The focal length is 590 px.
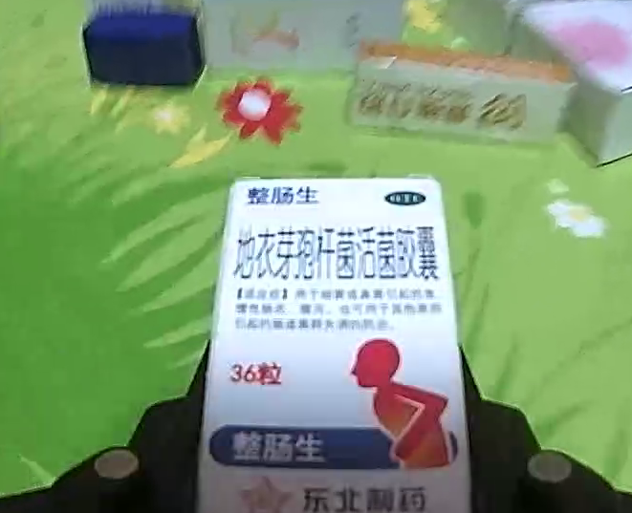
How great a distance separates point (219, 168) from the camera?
206 mm

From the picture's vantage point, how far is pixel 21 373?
0.154m

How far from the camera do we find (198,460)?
8.7cm

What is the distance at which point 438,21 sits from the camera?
0.895 feet

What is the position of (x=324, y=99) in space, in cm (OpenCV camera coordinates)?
(0.3, -6.3, 23.0)

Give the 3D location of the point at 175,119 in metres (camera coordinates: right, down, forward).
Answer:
(-0.056, -0.053, 0.223)

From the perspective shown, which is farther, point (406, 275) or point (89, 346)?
point (89, 346)

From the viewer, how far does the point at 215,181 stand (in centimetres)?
20.2

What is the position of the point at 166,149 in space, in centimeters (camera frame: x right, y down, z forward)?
(-5.6, -3.9, 21.2)

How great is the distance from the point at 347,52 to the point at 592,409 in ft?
0.548

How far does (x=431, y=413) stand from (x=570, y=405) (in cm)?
7.9

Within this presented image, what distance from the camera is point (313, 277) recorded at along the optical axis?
0.101 meters

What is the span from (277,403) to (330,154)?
134 millimetres

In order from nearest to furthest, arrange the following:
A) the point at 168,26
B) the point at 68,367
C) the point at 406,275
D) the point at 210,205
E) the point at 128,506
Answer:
the point at 128,506 < the point at 406,275 < the point at 68,367 < the point at 210,205 < the point at 168,26

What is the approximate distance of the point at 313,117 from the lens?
0.732 ft

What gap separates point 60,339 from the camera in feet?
0.529

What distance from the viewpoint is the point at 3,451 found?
13.9cm

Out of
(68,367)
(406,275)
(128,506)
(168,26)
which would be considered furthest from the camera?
(168,26)

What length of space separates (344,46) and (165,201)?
0.323ft

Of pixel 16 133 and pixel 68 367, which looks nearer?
pixel 68 367

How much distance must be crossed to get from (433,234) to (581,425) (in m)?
0.081

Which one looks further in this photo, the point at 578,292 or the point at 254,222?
the point at 578,292
